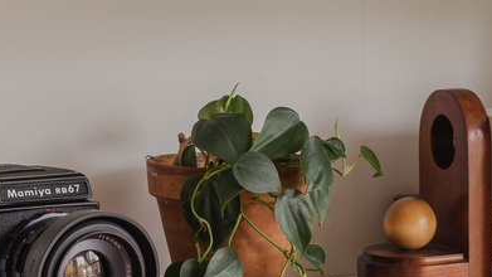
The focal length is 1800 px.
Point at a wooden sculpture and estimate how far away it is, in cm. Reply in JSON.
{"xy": [453, 215], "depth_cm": 158.5}
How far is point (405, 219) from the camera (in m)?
1.562
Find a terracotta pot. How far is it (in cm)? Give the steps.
Pixel: (243, 238)
Opposite edges: (146, 174), (285, 258)
Size in pixels = √((285 - 146)² + (258 - 174)²) = 162 px
Actual size ≈ 13.2 cm
Depth = focal length × actual size / size in pixels = 1800 × 13.2 / 162 = 146.7 cm
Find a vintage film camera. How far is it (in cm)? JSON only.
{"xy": [29, 258], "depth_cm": 134.5}
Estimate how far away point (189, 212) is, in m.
1.419
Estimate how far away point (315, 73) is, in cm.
165.2
